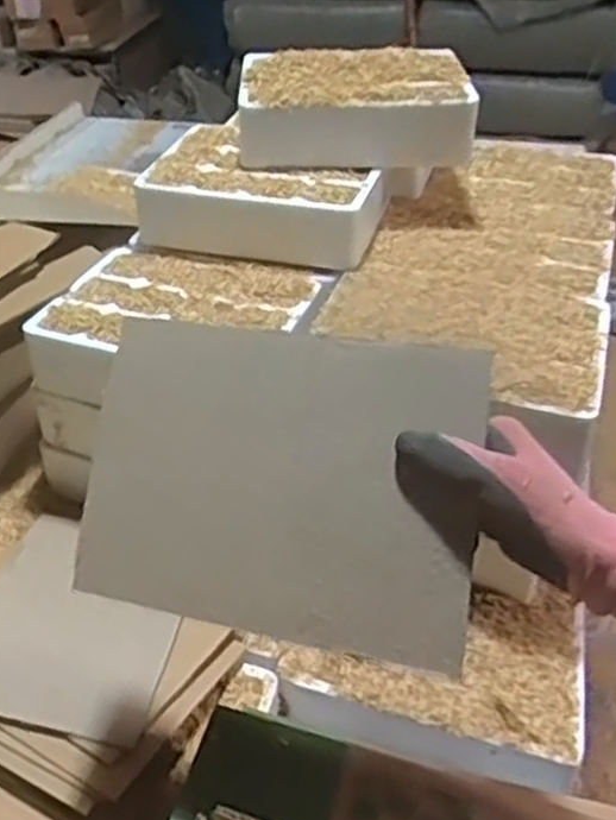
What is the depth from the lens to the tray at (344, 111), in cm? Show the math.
Edges: (238, 106), (479, 106)
Real size across the line of sight ≈ 26.3 cm
Size in pixels = 479 − 238 = 241 px
Focal length ≈ 840 px
Depth = focal length × real size / size in pixels = 840 × 26.3 / 241 = 91.7 cm
